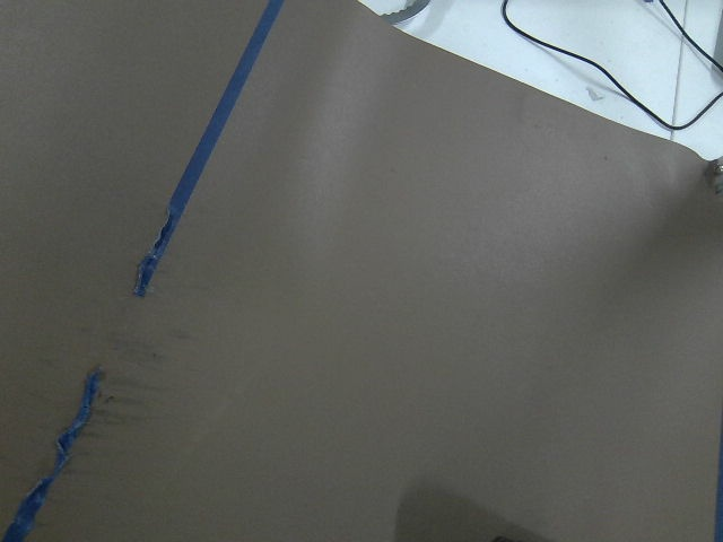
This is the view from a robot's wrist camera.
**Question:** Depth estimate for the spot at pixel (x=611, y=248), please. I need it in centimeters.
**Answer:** Around 38.6 centimeters.

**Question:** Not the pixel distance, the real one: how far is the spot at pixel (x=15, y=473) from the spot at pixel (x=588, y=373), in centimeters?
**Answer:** roughly 34.4 centimeters

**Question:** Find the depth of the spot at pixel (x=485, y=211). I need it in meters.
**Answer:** 0.374 meters.

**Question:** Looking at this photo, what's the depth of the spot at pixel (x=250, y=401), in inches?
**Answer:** That's 12.0 inches.

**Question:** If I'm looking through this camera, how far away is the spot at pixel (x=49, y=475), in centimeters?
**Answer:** It's about 27.4 centimeters away.

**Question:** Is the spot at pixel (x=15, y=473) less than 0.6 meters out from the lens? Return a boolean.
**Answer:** true

